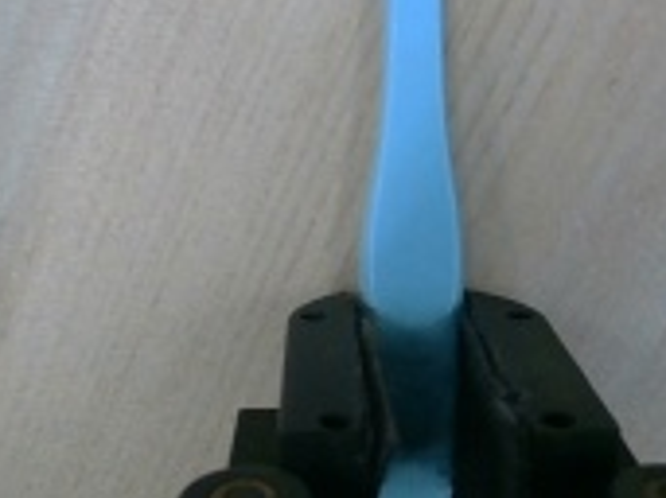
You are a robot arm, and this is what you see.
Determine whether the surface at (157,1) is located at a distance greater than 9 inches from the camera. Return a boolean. False
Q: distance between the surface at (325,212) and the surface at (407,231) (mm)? 15 millimeters.
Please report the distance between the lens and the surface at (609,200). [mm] 103 millimeters.
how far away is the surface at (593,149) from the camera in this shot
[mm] 102 millimeters.
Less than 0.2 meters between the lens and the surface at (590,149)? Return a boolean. True
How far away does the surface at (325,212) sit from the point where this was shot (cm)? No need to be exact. 10 centimeters.
